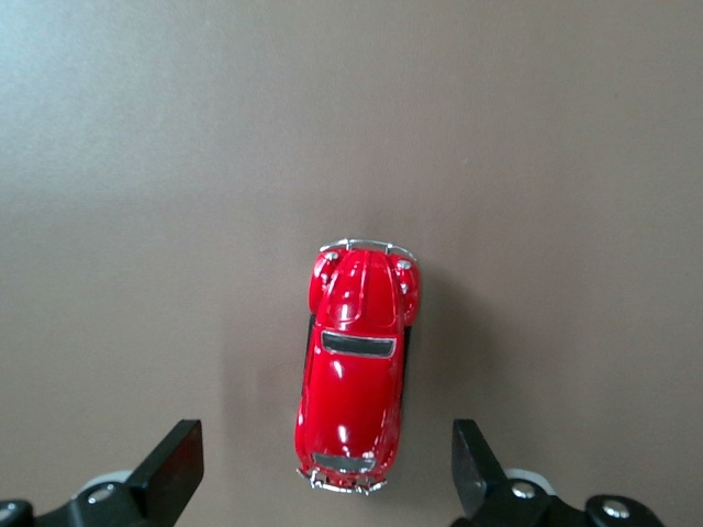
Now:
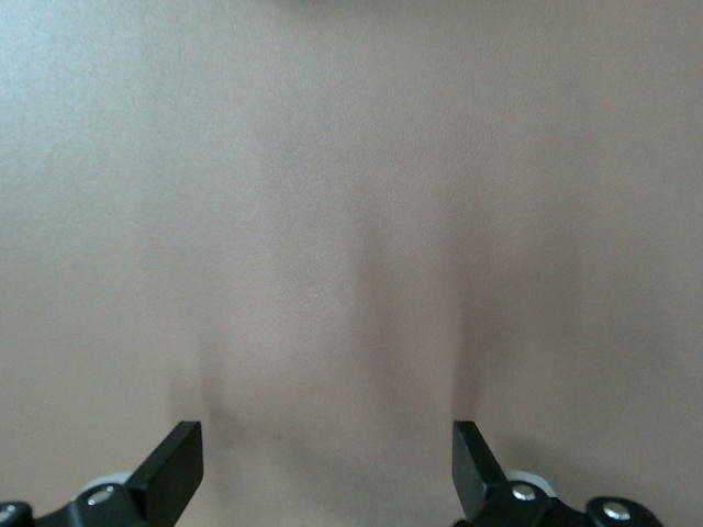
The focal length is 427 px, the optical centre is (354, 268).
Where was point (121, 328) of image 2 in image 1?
out of view
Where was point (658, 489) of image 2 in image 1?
out of view
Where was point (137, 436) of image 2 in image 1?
out of view
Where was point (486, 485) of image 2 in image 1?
on the gripper
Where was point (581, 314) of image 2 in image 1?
out of view
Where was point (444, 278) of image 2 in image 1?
out of view
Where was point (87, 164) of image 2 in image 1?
out of view
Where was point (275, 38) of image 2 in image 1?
out of view
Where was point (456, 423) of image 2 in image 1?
on the gripper
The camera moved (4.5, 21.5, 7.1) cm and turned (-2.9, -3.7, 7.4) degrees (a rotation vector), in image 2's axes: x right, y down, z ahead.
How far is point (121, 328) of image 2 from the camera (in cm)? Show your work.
Same point in image 1: out of view, so can't triangulate
Estimated depth ≈ 15.0 cm
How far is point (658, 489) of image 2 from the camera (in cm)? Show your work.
Same point in image 1: out of view, so can't triangulate
Estimated depth ≈ 14.1 cm
